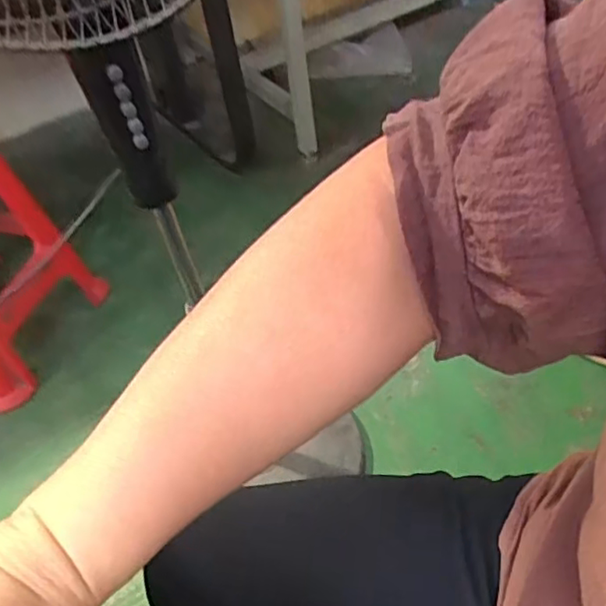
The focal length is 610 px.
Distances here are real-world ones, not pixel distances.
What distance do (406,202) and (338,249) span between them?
0.108 feet

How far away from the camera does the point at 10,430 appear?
4.172 feet

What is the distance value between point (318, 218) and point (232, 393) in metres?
0.080

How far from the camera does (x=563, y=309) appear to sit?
0.230 metres

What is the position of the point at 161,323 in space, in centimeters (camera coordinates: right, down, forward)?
(-29.9, 6.6, 142.2)

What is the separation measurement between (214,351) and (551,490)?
270 millimetres

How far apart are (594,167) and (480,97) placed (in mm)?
47

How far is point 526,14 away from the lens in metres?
0.239

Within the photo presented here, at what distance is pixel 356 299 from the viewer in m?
0.259

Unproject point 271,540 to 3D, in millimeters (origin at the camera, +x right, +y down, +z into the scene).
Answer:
(-23, 182, 441)

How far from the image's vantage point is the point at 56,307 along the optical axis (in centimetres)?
144.7

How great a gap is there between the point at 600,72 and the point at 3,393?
1.315 m

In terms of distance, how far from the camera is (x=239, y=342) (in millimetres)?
252

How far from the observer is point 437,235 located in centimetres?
25.2

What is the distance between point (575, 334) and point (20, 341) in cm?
134.7

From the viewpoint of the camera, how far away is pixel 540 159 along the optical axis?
21.7 cm

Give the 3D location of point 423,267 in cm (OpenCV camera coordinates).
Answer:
(5.1, -1.1, 25.9)

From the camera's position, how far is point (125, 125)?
66.0cm
